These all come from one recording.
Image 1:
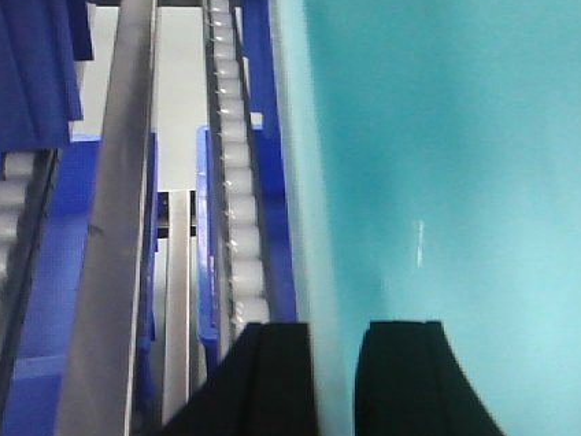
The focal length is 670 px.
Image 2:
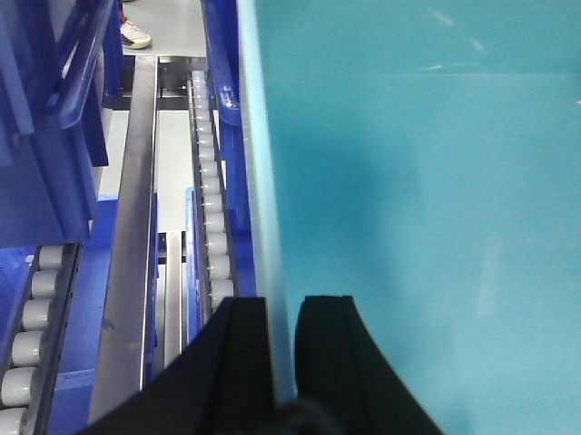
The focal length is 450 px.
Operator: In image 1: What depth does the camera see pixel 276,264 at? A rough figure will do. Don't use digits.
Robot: Four hundred ninety-five millimetres
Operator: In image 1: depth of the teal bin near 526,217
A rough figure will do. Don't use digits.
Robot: Two hundred four millimetres
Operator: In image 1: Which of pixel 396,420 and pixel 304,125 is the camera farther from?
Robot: Pixel 304,125
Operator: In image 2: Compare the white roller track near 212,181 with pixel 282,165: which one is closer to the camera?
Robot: Pixel 282,165
